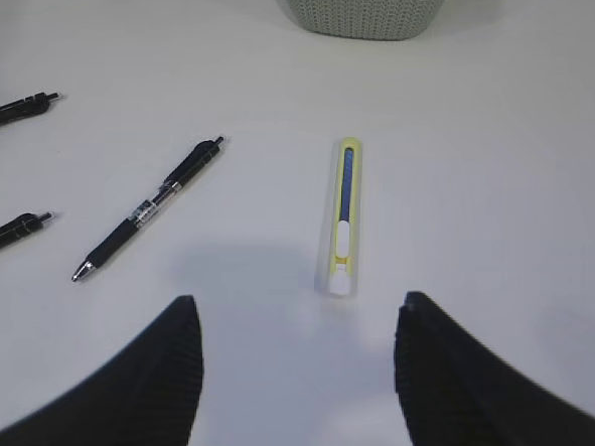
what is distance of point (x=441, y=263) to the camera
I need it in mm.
336 mm
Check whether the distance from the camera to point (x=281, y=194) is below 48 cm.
Yes
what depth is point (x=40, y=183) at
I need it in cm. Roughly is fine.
38 cm
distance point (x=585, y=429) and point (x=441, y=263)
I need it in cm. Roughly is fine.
28 cm
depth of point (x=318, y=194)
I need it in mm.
364 mm
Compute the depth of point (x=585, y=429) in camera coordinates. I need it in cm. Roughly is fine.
7 cm
